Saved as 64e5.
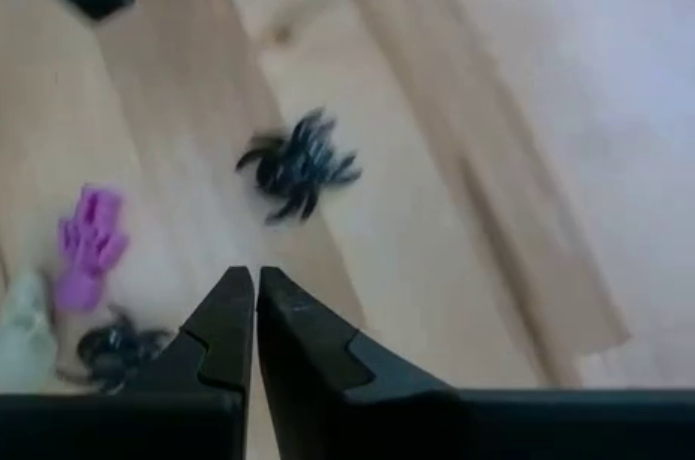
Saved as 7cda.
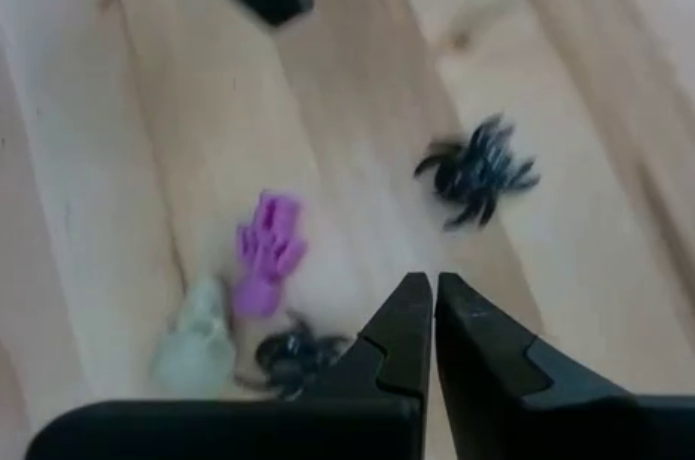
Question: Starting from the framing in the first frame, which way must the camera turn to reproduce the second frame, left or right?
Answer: left

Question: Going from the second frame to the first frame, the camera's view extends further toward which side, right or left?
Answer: right

